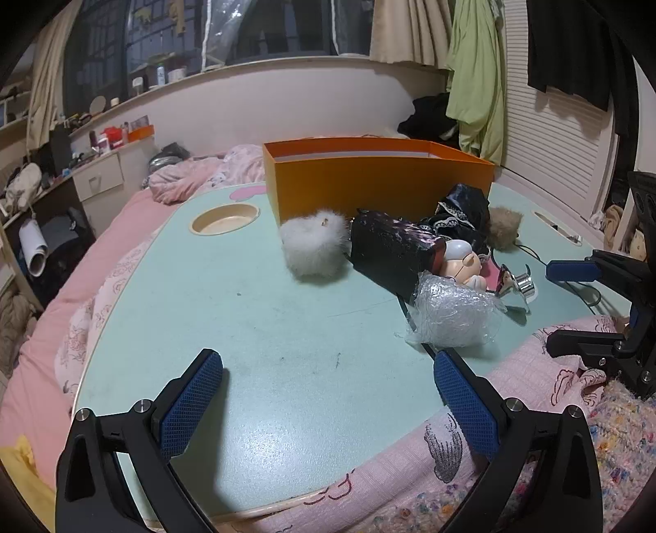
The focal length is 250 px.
am i right that the surface at <253, 230> is further from camera than the surface at <350, 160>
Reply YES or NO. Answer: YES
Tell me how much more distant the surface at <133, 317> is than the surface at <377, 431>. Tell me briefly. Answer: About 53 millimetres.
Which has the larger distance to the camera, the surface at <220, 110> or the surface at <232, 478>? Answer in a sentence. Answer: That's the surface at <220, 110>.
